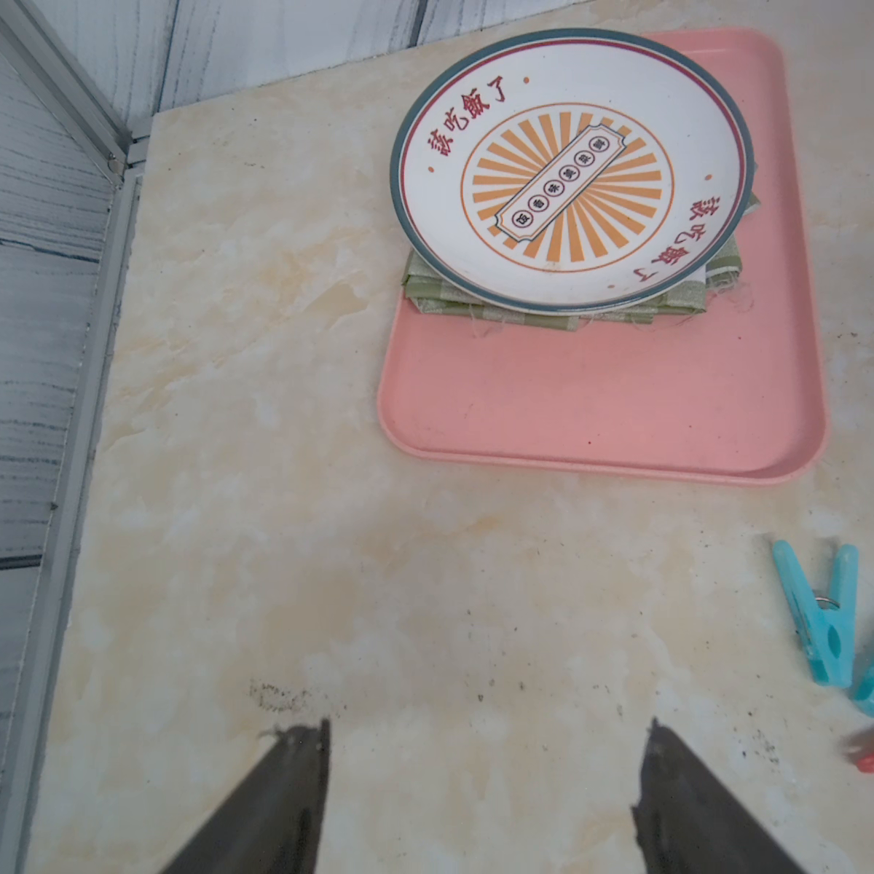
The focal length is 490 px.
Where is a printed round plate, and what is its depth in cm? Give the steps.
Position in the image: (574, 168)
Endpoints: (395, 204), (748, 137)
Size in pixels = sqrt((748 - 395)^2 + (204 - 137)^2) = 359 px
Actual size ≈ 19.4 cm
Depth = focal length * actual size / size in pixels = 490 * 19.4 / 359 = 26.5 cm
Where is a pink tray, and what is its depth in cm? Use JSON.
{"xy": [695, 398], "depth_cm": 24.5}
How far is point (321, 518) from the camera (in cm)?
25.1
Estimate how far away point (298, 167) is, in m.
0.352
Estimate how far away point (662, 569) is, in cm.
22.0
